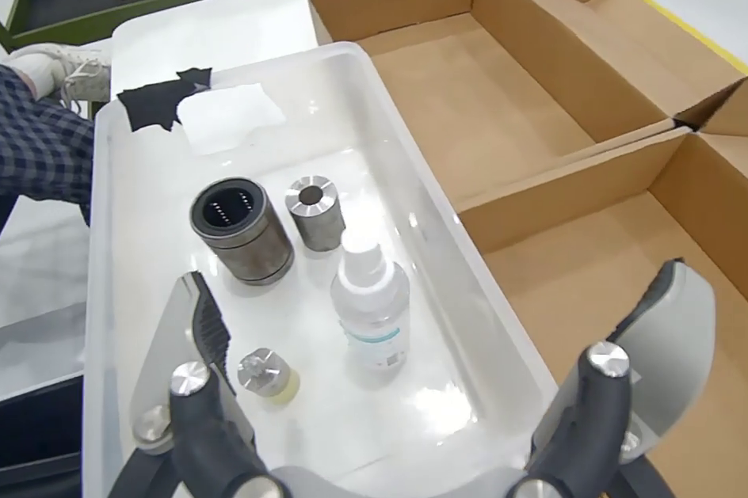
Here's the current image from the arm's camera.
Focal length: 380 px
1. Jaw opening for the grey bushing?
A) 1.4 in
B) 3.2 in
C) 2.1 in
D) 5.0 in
A
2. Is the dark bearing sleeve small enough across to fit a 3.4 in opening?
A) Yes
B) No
A
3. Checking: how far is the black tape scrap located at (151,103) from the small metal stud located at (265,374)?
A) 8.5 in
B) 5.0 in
A
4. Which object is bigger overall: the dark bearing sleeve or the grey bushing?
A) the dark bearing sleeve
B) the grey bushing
A
